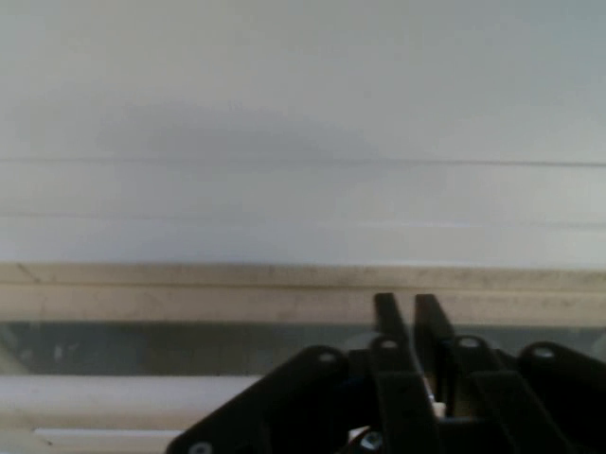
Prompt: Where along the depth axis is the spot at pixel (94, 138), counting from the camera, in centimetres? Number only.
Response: 26.8

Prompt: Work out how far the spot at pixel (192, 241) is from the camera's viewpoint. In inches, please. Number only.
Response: 9.4

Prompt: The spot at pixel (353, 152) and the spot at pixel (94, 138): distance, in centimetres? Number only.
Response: 12.1

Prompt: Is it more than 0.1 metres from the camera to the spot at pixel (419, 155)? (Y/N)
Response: Y

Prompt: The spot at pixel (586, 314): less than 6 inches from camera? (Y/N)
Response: N

